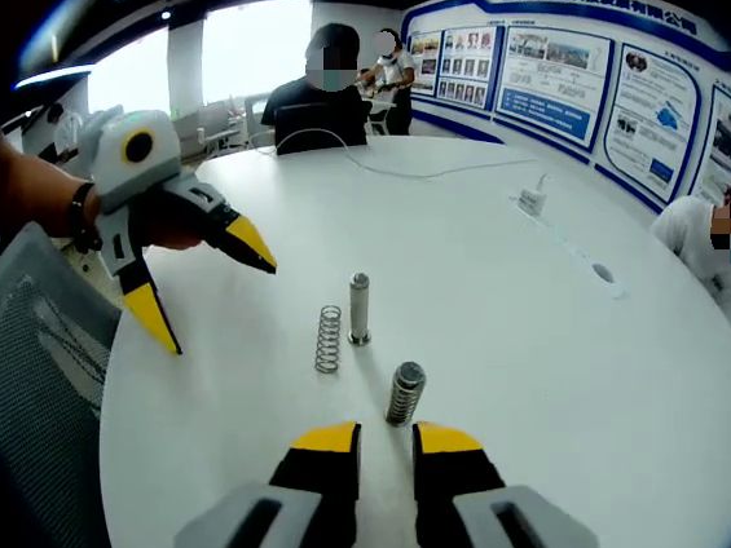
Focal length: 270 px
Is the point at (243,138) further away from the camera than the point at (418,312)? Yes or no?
yes
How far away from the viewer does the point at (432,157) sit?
59.2 cm
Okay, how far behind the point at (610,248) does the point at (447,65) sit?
230.7 cm
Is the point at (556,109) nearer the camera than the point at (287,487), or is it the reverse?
the point at (287,487)
